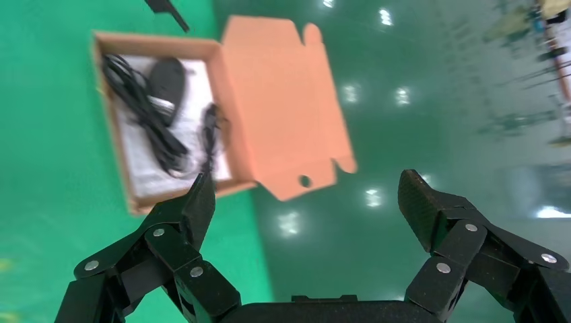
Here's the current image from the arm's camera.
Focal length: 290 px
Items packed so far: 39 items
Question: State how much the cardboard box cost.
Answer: Can't tell the price from the photo

Question: If I'm looking through this camera, how far away is the mouse at (167, 78)? I need it in cm. Round it.
Answer: 47

Question: Say how far the mouse at (167, 78) is from the box at (112, 100). I need it in cm. Round it.
Answer: 9

Question: what depth is the box at (112, 100) at
I need it in cm. Round it.
Answer: 41

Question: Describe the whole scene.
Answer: An open cardboard box with a white bottom sits on a bright green surface, holding black cables and a dark rounded object. Its lid is folded open over a glossy dark green floor that reflects several lights. Black gripper fingers show at the bottom of the view.

Question: Which lies at the greater depth: pixel (278, 122) or pixel (90, 139)?
Answer: pixel (278, 122)

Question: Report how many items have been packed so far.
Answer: 39 items

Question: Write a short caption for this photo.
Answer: Open cardboard box holding black cables

